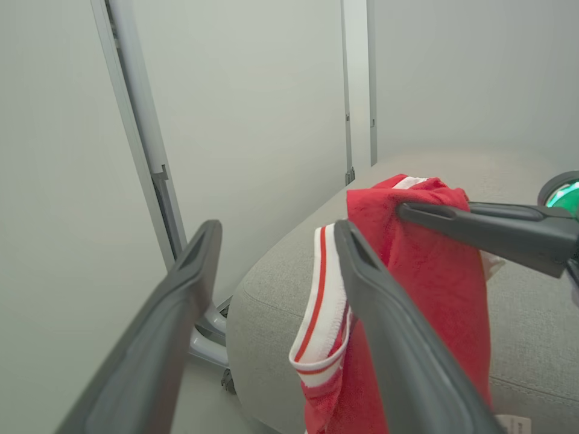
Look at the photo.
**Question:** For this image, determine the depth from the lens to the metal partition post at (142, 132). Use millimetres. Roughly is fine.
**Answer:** about 592 mm

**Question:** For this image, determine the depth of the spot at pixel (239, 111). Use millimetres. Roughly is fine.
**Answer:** about 804 mm

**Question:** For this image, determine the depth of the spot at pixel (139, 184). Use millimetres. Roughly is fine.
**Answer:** about 591 mm

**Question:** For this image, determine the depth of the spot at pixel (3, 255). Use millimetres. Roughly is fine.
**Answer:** about 415 mm

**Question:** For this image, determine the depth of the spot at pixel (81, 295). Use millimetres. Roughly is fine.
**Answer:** about 516 mm

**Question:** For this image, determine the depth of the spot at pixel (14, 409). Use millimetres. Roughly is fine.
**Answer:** about 440 mm

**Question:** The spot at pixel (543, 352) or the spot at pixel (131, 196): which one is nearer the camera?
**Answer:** the spot at pixel (543, 352)

